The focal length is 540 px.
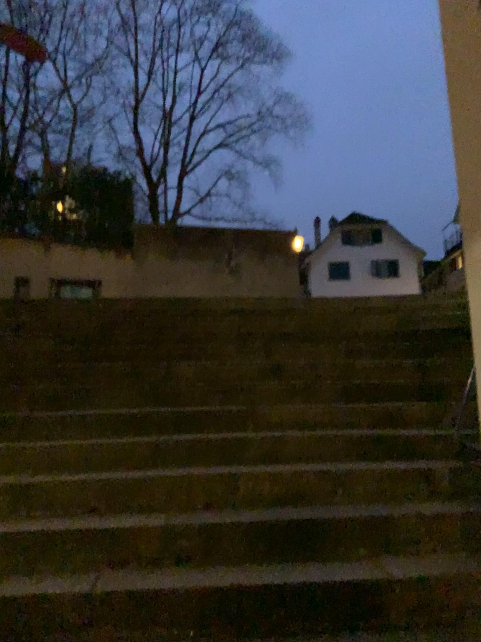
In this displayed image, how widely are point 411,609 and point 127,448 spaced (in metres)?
1.75

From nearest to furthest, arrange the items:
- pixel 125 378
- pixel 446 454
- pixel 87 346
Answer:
pixel 446 454
pixel 125 378
pixel 87 346

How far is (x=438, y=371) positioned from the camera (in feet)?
13.4

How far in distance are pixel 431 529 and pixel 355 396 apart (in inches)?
52.0

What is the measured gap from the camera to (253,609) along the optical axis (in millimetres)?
2193

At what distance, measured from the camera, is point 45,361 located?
4.39 meters

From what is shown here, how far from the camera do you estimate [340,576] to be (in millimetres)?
2287

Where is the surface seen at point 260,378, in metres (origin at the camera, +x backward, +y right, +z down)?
(-4.22, 0.17, 0.51)

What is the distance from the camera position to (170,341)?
16.2 ft

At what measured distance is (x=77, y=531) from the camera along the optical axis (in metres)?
2.55

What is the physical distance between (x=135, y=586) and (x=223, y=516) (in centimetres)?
55

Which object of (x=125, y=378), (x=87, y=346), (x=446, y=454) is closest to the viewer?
(x=446, y=454)

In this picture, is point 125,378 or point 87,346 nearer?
point 125,378

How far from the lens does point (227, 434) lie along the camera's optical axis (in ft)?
11.3

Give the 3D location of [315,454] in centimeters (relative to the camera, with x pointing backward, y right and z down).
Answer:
(-321, 45, 83)

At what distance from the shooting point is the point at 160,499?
2.79 m

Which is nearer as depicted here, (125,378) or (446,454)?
(446,454)

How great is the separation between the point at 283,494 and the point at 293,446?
482 mm

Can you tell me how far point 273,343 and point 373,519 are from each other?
2.39 m

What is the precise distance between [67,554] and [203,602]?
0.67 m

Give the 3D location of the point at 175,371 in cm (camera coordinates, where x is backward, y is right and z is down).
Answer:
(-431, -51, 46)

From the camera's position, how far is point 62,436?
131 inches
